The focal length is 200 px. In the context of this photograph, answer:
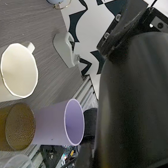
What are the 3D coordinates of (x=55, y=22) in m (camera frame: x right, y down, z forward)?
(-0.099, -0.207, 0.676)

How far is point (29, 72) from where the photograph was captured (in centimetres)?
36.4

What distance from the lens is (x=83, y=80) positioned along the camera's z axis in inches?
32.95

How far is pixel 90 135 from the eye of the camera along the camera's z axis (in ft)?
1.675

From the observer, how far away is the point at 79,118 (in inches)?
18.35

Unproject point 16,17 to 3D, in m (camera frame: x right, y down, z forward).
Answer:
(-0.172, -0.162, 0.497)

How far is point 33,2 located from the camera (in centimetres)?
56.9

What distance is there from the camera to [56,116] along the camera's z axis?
41.2 centimetres

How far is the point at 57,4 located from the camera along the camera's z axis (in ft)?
2.214

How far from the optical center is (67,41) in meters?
0.633

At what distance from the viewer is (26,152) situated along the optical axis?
478 millimetres
